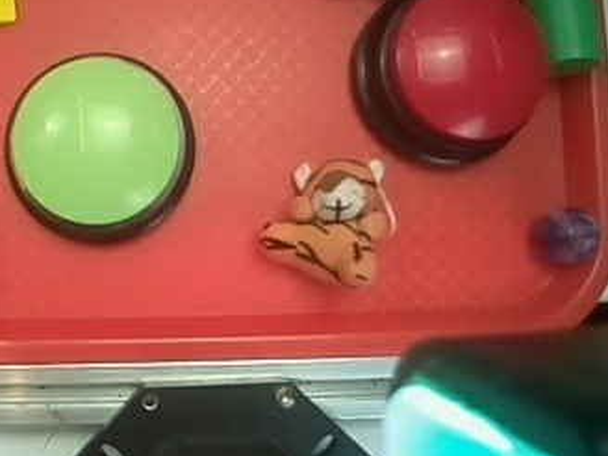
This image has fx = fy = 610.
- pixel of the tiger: x=330, y=223
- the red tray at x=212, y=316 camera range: 29 cm
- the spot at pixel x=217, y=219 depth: 29 cm
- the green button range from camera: 24 cm
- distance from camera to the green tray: no green tray in this image
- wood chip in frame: 0
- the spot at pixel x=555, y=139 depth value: 33 cm
